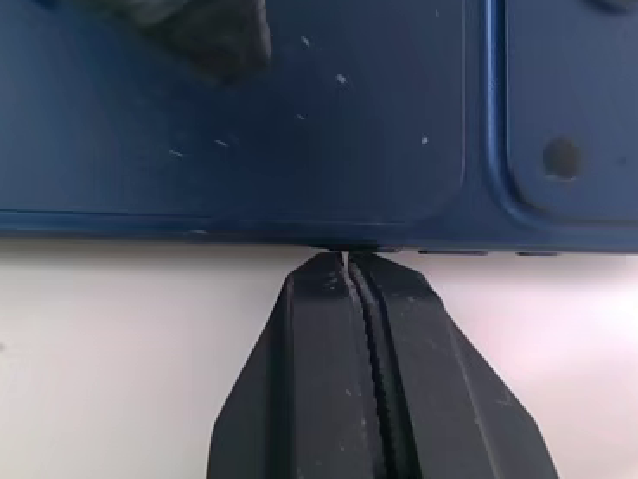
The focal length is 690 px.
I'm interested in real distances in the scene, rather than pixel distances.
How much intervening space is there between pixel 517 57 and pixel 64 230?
7.0cm

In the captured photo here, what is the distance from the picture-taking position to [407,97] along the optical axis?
0.328ft

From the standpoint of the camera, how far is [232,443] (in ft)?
0.208

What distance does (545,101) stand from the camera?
0.104 m

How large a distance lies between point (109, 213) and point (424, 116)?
47 mm

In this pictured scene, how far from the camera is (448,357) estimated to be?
70 mm

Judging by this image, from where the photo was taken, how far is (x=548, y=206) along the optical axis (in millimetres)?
104

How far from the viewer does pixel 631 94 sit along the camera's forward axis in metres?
0.107

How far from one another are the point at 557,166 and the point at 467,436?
0.181 ft

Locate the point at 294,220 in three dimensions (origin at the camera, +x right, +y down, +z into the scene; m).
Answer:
(-0.003, -0.003, 0.093)

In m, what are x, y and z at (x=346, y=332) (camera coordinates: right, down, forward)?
(0.003, 0.010, 0.073)

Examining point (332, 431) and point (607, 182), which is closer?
point (332, 431)

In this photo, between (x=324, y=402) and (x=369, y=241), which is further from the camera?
(x=369, y=241)

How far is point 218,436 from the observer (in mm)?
65

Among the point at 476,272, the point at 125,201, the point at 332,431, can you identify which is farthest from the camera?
the point at 476,272

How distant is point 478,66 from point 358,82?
19 millimetres

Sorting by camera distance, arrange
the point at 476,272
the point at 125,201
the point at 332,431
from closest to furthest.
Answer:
the point at 332,431 → the point at 125,201 → the point at 476,272

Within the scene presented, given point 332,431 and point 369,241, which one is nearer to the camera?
point 332,431

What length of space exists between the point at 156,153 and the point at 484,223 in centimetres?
4.9

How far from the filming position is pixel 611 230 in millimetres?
106

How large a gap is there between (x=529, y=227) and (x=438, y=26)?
0.033 meters

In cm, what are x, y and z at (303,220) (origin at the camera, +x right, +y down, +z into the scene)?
(-0.2, -0.3, 9.4)

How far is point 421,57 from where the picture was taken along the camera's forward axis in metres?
0.101
